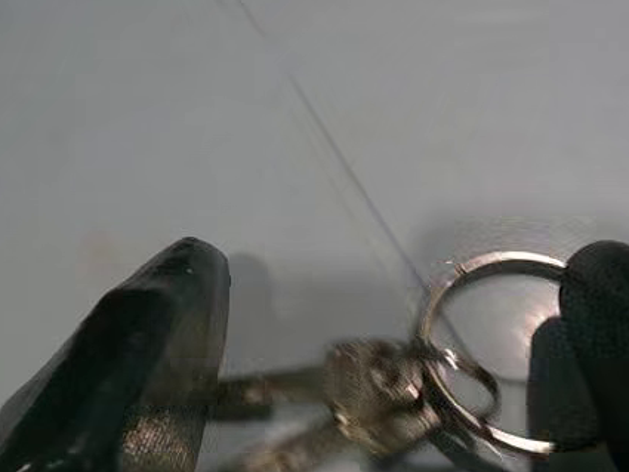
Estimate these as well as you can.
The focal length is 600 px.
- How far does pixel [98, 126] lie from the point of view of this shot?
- 5.8 in.
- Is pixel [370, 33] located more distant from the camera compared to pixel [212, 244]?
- Yes.
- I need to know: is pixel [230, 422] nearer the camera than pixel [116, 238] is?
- Yes.
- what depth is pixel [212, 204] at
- 5.0 in.
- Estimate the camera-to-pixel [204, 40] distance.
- 6.5 in.
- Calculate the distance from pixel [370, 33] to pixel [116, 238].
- 3.5 in.
